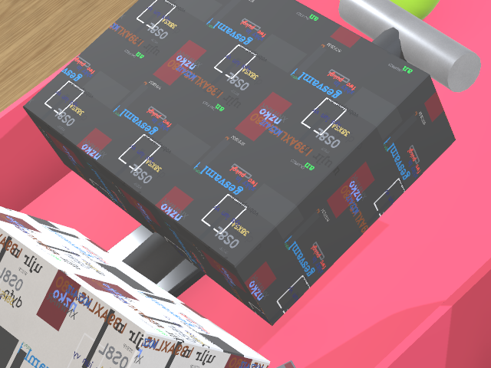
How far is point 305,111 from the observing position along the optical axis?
2.848 ft

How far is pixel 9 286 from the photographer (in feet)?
2.467

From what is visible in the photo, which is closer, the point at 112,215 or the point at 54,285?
the point at 54,285

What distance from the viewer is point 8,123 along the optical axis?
1.043 metres

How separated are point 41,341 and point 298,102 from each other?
22.9 cm

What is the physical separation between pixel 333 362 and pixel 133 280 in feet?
0.455

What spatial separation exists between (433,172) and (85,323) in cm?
33.1

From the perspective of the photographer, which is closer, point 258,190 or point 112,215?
point 258,190

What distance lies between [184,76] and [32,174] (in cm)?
19.7

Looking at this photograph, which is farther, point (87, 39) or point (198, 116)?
point (87, 39)

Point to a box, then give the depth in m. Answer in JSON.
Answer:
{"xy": [245, 136], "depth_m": 0.873}

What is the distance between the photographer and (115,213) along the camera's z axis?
3.409 ft

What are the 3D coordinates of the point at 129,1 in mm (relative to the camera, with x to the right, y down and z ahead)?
(-245, -386, 3202)

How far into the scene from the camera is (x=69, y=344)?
0.719m

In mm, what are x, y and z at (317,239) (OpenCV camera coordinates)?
(40, 31, 854)

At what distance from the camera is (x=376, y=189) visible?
2.851 feet

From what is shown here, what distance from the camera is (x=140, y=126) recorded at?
2.979 ft

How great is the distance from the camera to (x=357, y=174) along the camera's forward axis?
852mm
